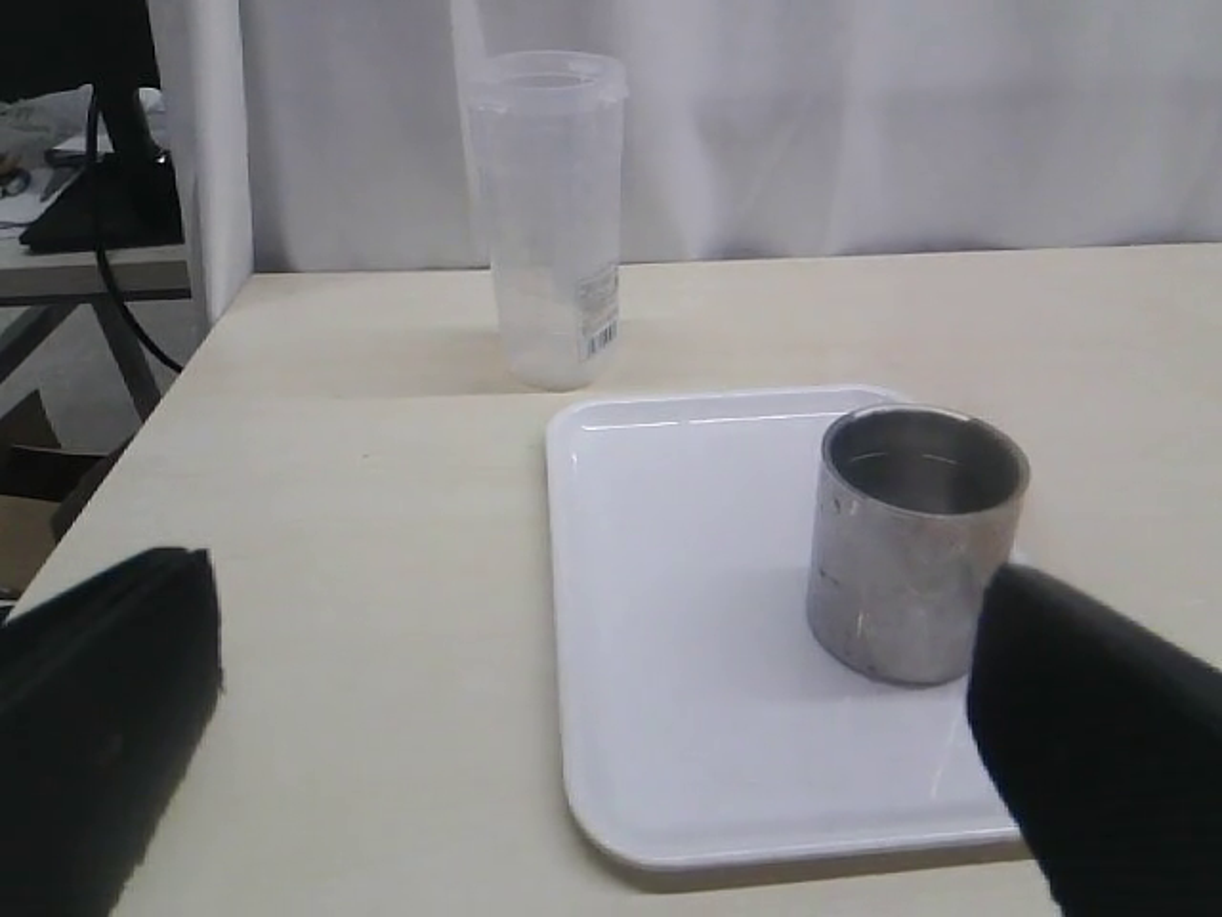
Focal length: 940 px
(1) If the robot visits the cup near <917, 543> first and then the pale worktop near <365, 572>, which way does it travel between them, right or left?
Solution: left
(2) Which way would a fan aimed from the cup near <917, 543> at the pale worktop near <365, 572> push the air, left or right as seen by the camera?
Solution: left
